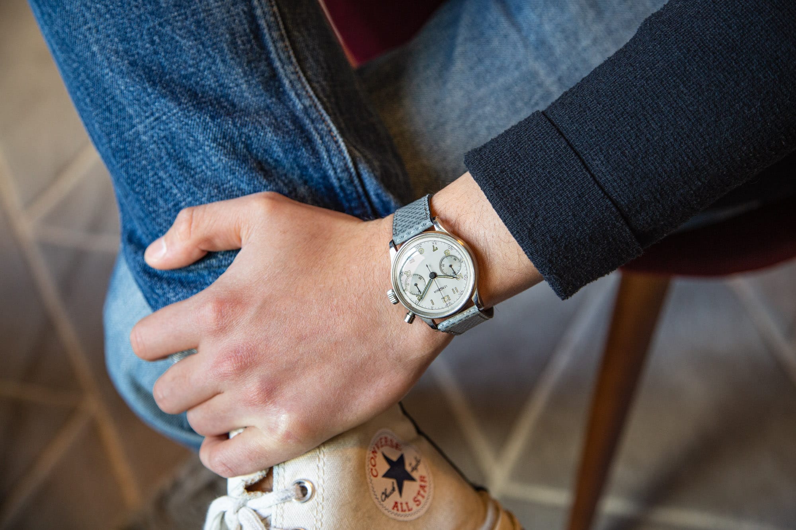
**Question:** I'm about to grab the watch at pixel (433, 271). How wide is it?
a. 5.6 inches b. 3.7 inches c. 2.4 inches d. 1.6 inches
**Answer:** d.

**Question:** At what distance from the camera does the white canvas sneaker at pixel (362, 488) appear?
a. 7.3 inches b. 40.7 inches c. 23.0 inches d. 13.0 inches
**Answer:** d.

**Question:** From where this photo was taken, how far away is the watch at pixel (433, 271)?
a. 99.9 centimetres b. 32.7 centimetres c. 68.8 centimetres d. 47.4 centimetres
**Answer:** b.

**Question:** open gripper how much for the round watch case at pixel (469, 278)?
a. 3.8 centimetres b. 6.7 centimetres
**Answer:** a.

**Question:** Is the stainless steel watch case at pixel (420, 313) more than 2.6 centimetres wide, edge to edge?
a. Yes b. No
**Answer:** a.

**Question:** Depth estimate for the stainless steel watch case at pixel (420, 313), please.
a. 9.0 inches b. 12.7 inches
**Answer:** b.

